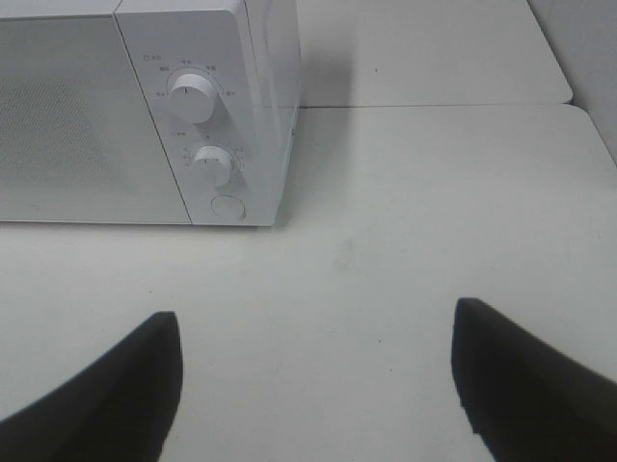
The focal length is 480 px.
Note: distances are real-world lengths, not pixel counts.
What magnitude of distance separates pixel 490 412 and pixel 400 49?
0.758 metres

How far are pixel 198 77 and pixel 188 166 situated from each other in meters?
0.104

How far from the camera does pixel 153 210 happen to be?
51.9cm

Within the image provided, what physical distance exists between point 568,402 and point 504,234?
18.78 inches

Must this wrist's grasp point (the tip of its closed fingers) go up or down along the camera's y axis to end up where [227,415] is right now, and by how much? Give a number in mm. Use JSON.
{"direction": "down", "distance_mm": 139}

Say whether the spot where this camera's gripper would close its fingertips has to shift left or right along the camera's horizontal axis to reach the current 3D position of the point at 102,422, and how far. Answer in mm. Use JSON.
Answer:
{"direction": "left", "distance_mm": 33}

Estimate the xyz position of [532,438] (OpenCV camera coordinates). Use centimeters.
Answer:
(3.8, 3.9, 8.3)

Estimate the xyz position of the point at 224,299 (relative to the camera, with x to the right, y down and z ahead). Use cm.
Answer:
(-8.5, 8.8, 48.3)

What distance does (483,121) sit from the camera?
25.56 inches

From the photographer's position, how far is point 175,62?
38.5cm

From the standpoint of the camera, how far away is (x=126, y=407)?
8.8 cm

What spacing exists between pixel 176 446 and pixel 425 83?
0.573 m

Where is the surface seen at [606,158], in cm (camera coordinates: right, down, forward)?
(36.0, -6.6, 58.8)

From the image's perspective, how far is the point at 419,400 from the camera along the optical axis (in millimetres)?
402

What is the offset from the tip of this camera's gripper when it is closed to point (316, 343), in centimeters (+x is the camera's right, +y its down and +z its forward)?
(0.7, 8.9, 32.3)

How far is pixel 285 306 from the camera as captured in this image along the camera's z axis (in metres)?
0.473

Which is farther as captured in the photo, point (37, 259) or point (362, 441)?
point (37, 259)

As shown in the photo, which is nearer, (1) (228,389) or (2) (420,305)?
(1) (228,389)

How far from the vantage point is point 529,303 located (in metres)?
0.458

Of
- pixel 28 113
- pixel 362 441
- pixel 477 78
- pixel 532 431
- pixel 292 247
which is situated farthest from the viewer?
pixel 477 78

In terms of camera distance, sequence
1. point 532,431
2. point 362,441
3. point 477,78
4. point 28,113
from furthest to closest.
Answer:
1. point 477,78
2. point 28,113
3. point 362,441
4. point 532,431

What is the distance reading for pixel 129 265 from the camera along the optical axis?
1.709 ft

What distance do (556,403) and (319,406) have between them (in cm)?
35.7

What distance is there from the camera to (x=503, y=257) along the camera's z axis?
496 millimetres

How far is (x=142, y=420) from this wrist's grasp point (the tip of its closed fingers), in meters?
0.043

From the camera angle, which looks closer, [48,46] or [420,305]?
[48,46]

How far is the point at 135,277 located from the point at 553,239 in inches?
17.38
